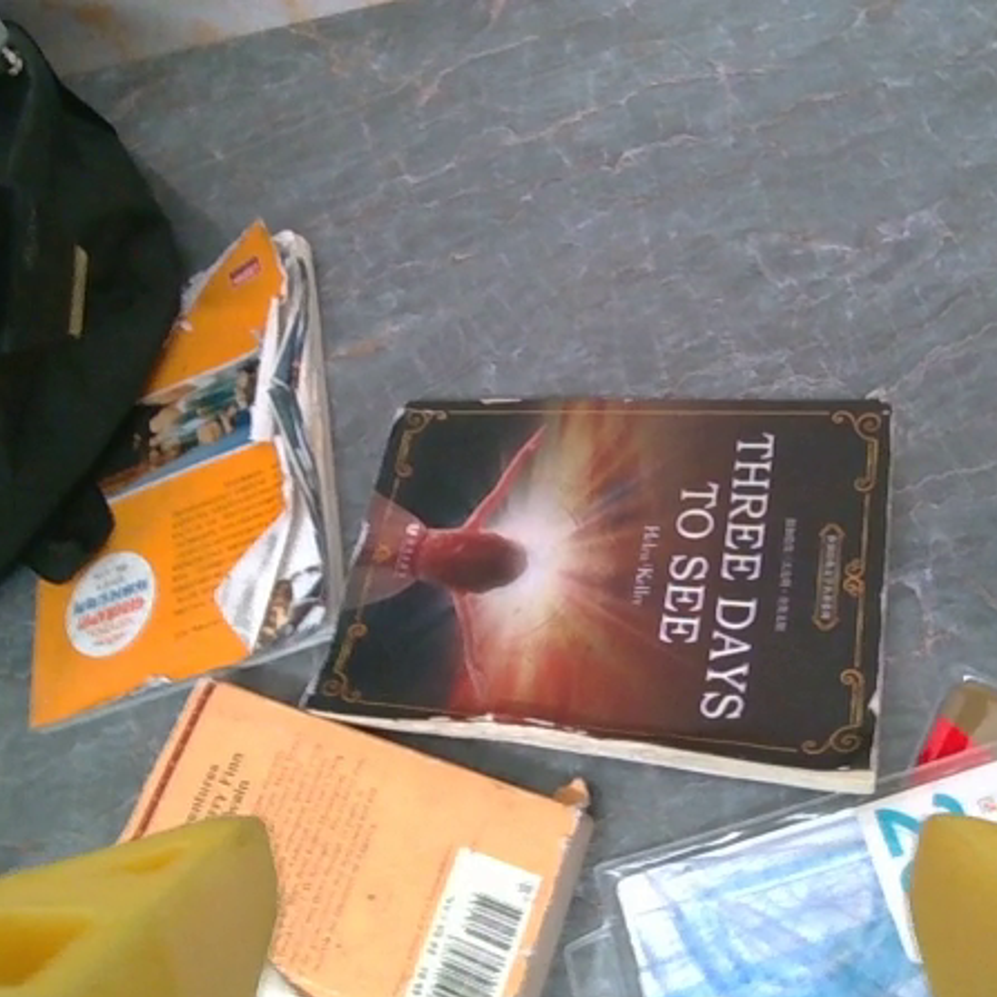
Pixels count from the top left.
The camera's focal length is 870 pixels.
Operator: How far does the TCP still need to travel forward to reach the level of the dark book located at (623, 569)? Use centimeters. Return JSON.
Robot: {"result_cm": 22}
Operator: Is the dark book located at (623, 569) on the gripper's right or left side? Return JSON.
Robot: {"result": "right"}
